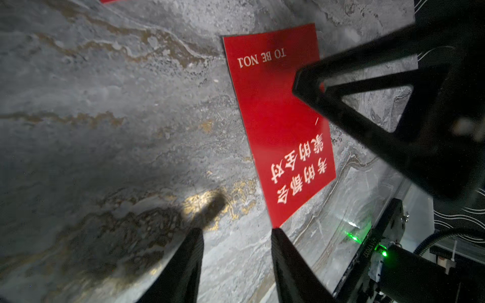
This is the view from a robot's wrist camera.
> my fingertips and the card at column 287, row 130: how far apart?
89 millimeters
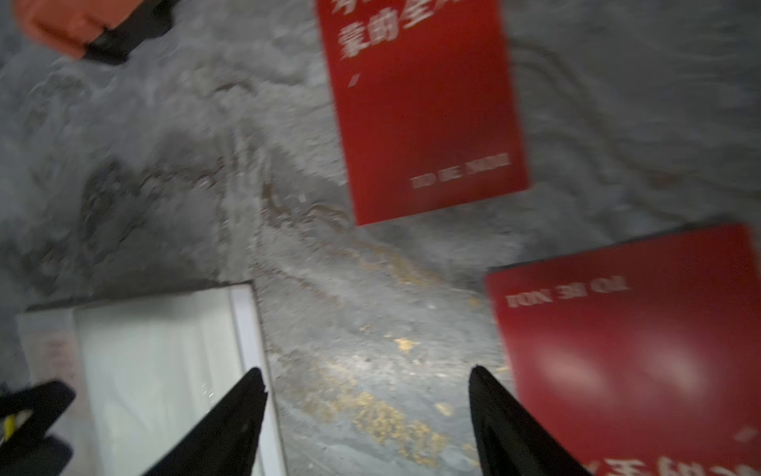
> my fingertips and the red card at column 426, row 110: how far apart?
125 millimeters
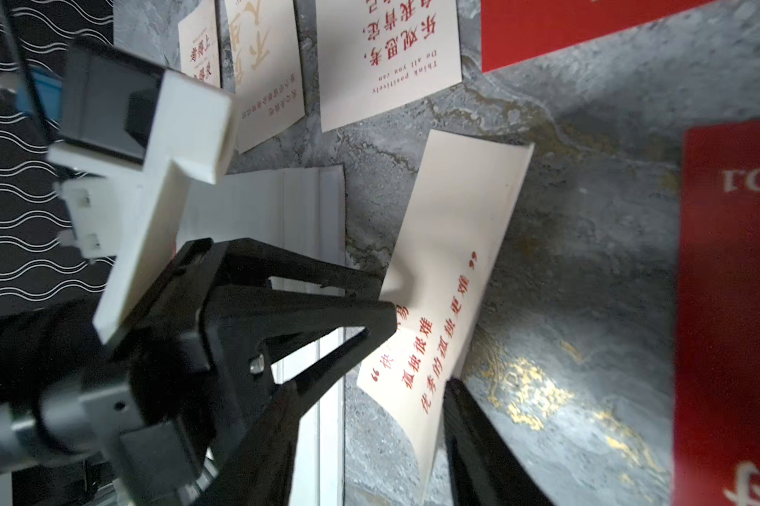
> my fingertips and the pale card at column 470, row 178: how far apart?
95 millimeters
